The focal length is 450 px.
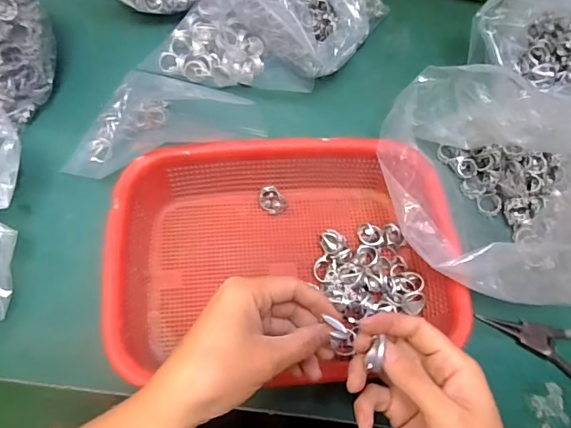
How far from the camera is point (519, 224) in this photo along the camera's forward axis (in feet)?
1.548

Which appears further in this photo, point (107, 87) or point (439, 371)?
point (107, 87)

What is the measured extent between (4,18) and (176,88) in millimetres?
168

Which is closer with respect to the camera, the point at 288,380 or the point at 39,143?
the point at 288,380

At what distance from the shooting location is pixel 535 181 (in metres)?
0.474

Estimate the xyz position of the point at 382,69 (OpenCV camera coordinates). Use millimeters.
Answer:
(117, -175, 549)

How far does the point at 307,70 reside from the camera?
0.518m

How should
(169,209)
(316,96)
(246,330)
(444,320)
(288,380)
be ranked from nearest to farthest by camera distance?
(246,330), (288,380), (444,320), (169,209), (316,96)

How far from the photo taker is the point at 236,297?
0.266 meters

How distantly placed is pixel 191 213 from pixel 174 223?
0.020 m

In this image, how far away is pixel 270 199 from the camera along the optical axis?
453 millimetres

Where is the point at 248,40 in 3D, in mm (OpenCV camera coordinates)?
(-43, -201, 525)

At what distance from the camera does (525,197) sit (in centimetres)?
47.4

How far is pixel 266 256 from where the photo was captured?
0.446 meters

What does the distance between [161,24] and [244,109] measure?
0.546 feet

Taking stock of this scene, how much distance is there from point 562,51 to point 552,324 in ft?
1.041

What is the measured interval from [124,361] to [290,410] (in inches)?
5.95

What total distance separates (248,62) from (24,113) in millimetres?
243

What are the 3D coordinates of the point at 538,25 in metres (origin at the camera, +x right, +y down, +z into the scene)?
(0.297, -0.221, 0.533)

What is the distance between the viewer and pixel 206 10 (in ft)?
1.737

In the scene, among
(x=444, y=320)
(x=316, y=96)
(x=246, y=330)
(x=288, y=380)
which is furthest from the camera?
(x=316, y=96)

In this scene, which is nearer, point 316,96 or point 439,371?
point 439,371

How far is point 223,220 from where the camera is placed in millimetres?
456
